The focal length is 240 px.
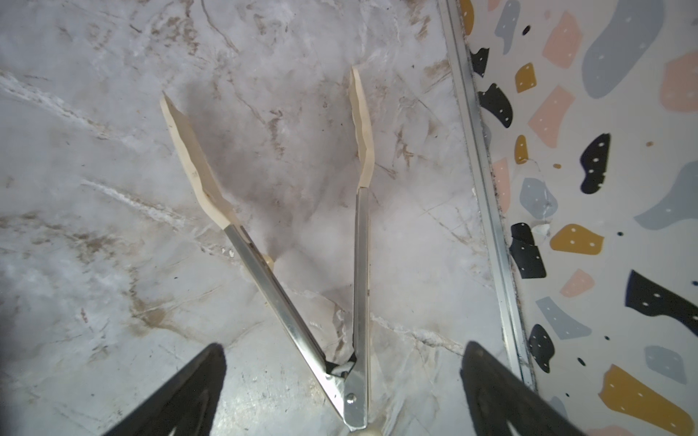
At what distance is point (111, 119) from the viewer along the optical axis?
6.73 inches

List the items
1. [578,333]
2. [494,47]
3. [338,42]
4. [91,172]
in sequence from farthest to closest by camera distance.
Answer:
[494,47], [578,333], [338,42], [91,172]

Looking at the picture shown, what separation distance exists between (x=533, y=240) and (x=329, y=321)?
22.1 cm

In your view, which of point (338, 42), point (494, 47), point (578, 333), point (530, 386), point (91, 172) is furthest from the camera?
point (530, 386)

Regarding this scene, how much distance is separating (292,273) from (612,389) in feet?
0.951

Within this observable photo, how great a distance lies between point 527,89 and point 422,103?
0.349ft

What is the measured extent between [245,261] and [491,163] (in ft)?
0.915

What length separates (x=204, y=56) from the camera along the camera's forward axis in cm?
18.4

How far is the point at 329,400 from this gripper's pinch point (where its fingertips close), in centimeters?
7.3

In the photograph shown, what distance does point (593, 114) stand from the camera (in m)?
0.189

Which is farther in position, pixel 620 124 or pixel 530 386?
pixel 530 386

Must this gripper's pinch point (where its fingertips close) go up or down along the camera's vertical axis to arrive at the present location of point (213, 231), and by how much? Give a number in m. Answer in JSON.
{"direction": "up", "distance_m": 0.040}

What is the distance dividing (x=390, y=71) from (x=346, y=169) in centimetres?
9.0

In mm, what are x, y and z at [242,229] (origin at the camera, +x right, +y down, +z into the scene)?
(-66, 8, 159)

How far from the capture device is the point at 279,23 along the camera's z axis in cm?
19.5

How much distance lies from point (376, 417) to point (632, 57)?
30.6 centimetres

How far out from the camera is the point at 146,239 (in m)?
0.172

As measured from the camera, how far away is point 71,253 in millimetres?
163

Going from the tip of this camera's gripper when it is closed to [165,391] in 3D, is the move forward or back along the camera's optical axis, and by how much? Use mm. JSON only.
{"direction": "back", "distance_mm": 26}

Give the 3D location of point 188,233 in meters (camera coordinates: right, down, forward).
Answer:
(-0.112, 0.012, 0.177)

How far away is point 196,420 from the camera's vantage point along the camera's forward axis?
0.260 ft

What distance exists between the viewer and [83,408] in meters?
0.161

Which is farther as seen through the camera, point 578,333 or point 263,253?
point 578,333

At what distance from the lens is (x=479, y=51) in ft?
0.884

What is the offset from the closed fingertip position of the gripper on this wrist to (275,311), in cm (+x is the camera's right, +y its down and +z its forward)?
(-4.0, 0.4, 5.3)

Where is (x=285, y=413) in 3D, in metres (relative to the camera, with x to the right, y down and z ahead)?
(-0.044, 0.140, 0.185)

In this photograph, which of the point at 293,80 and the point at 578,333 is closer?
the point at 293,80
